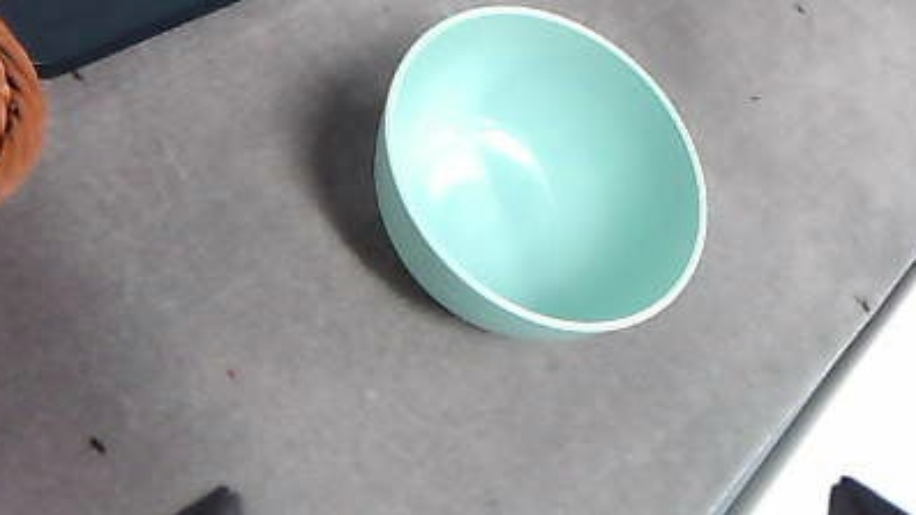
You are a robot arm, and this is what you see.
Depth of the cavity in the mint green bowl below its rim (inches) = 2.1
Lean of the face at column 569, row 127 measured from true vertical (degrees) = 30
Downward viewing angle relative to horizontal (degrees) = 57
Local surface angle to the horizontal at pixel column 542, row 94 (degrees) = 64
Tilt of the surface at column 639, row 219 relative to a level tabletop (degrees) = 64
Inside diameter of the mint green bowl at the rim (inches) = 4.5
